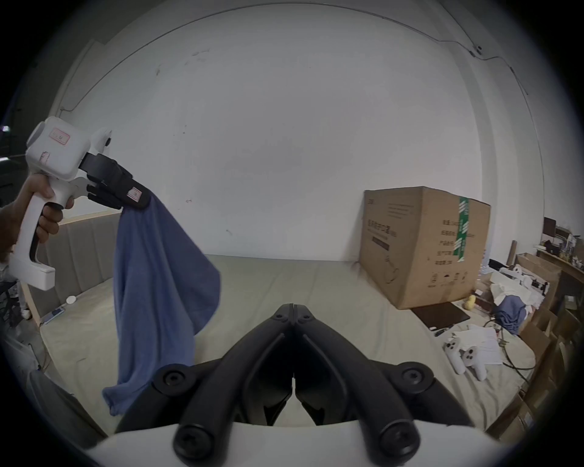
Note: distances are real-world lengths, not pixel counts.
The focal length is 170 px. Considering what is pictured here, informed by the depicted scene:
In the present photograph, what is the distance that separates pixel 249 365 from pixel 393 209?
839mm

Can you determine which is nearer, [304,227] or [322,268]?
[322,268]

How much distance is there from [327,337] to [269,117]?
1.26 meters

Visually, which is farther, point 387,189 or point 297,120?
point 297,120

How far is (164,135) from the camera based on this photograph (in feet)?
3.37

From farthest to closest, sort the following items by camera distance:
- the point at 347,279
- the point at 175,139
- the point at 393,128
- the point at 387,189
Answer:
the point at 175,139 > the point at 393,128 > the point at 347,279 > the point at 387,189

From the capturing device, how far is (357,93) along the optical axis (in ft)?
3.02

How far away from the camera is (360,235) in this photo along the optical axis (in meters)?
1.14

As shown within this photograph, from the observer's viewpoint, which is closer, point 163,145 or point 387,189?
point 387,189

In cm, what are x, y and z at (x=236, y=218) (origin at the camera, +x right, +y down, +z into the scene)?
(-37.9, -10.4, 115.0)

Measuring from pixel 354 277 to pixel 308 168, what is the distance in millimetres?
727

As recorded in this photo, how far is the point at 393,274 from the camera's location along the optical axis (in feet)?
2.21

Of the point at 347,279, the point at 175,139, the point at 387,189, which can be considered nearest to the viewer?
the point at 387,189

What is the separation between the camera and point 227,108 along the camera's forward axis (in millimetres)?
987

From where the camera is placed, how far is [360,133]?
99.3 centimetres

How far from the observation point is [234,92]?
95.8 centimetres

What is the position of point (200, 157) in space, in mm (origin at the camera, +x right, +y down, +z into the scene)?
(-661, -551, 1069)

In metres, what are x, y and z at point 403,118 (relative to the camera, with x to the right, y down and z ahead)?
(0.837, -0.865, 0.928)

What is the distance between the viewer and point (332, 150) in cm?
103.3

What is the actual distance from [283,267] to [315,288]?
30.0 cm

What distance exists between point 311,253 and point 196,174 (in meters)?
1.01

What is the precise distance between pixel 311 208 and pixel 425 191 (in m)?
0.72

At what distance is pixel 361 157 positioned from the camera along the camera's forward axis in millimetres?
1030
